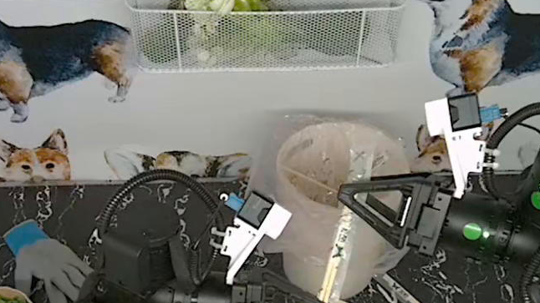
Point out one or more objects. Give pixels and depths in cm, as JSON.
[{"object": "artificial fern with flower", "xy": [228, 4], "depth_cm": 83.0}]
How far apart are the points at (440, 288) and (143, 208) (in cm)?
66.9
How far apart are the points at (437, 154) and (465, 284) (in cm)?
30.2
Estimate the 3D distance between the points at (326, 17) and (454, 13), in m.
0.285
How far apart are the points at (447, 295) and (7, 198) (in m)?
0.850
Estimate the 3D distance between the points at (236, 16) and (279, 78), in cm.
27.0
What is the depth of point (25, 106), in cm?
115.2
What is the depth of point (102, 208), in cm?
120.5
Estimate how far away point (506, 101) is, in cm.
112.3
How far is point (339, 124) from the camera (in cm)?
98.2
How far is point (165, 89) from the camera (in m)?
1.142
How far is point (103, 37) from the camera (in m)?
1.051
